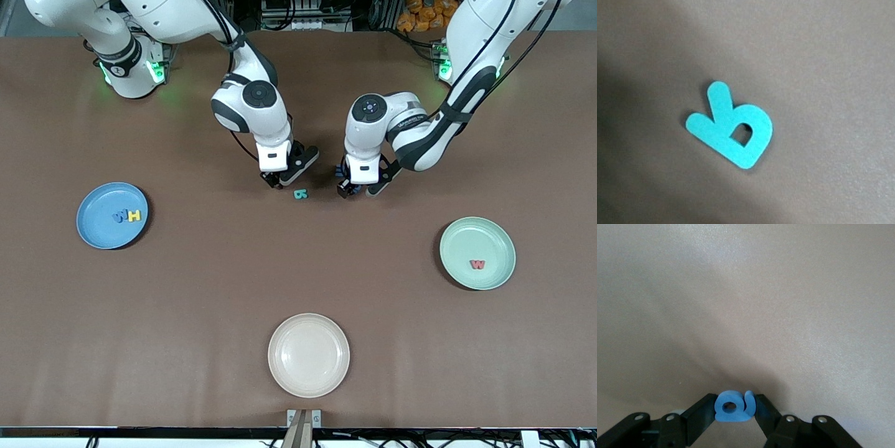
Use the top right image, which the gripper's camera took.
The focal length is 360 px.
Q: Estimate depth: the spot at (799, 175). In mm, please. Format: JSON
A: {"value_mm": 162}
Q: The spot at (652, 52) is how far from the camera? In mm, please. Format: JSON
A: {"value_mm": 166}
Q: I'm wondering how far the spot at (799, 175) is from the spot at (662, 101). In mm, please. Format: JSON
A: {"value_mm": 70}
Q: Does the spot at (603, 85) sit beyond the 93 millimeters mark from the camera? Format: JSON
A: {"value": true}
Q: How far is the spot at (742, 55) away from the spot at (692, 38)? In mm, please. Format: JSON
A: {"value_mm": 24}
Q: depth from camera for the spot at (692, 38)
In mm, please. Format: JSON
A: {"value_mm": 166}
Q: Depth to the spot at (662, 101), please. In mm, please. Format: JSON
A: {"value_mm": 165}
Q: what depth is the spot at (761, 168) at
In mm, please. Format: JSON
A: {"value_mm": 162}
